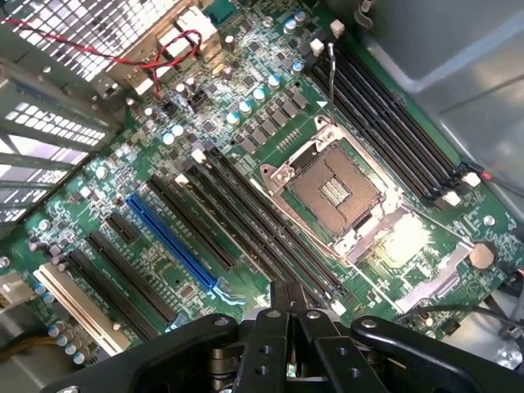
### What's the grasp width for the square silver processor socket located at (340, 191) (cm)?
9 centimetres

